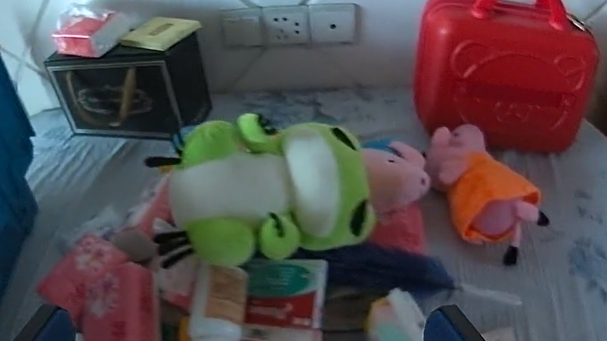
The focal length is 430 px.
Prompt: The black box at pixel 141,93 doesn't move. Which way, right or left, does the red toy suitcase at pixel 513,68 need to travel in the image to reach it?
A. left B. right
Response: A

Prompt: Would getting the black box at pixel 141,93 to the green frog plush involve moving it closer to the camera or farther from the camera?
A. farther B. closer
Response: B

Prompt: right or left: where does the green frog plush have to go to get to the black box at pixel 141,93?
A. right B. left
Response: B

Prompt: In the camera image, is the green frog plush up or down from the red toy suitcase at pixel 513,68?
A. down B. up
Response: A

